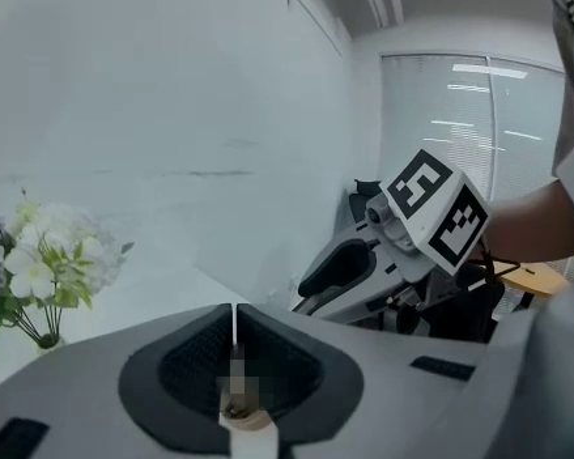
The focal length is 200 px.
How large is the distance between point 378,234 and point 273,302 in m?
1.00

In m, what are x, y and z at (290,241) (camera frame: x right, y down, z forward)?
(0.022, 0.064, 1.087)

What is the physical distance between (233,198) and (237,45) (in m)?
0.55

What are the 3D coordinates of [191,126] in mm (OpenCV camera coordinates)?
(-253, -285, 451)

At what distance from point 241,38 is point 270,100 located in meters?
0.26

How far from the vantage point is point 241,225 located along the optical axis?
2.381 feet

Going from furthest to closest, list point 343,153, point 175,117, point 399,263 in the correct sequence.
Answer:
point 343,153 → point 175,117 → point 399,263

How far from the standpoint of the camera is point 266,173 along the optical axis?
77.6 centimetres

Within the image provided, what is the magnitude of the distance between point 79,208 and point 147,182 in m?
0.17

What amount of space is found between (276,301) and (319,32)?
169.8 centimetres

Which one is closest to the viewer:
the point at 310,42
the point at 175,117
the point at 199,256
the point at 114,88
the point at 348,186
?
the point at 114,88

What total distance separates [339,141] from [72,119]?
150.5cm

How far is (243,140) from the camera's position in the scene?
2.068 ft

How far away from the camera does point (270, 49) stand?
2.030ft

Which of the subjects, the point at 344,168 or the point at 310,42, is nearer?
the point at 310,42

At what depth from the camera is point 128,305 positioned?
14.00 inches

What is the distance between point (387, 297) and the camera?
175 mm

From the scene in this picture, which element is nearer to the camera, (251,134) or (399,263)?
(399,263)

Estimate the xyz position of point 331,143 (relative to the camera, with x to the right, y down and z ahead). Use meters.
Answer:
(0.319, -0.575, 1.286)

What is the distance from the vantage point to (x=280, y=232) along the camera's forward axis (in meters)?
0.97

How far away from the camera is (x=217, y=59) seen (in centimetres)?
44.9

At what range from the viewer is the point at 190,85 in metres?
0.41

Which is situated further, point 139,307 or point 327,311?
point 139,307
